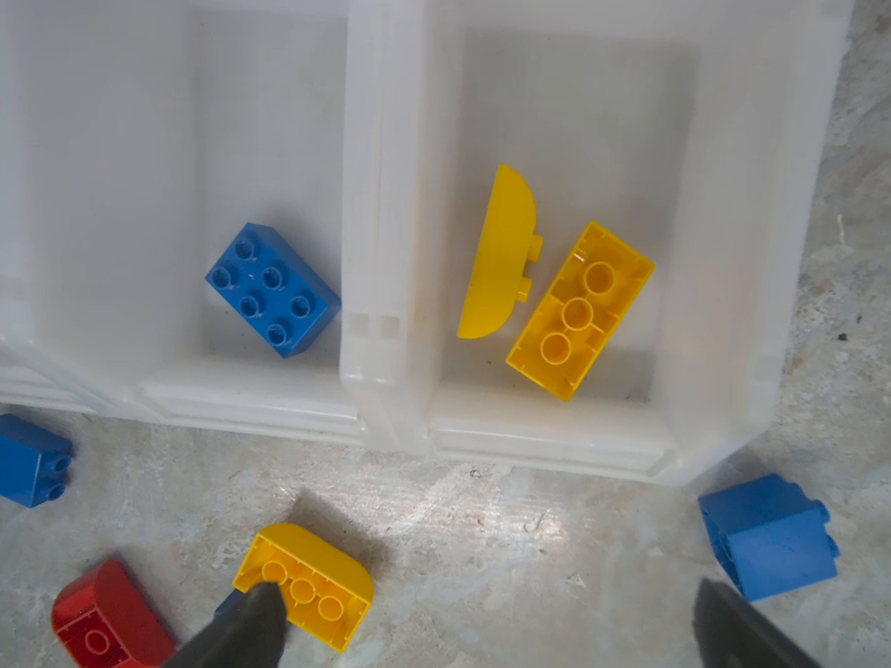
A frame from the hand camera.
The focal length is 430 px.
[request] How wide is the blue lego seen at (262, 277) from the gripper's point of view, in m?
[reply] 0.035
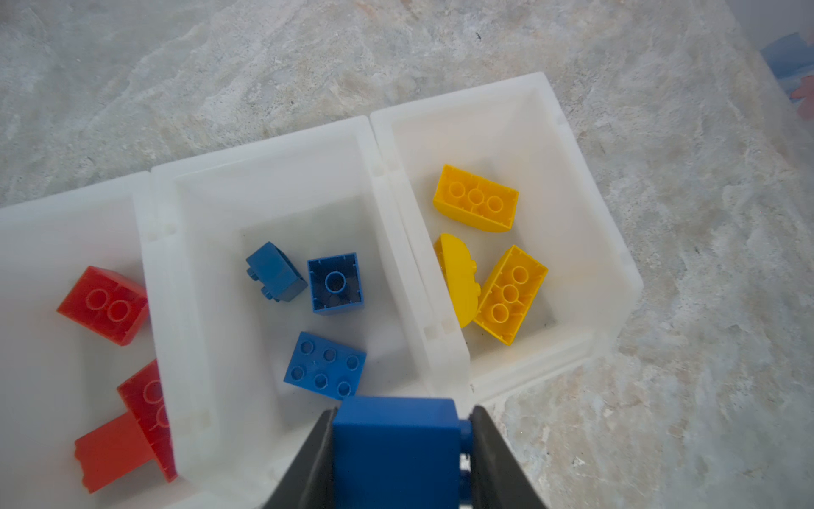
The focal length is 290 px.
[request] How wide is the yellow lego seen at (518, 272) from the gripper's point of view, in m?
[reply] 0.036
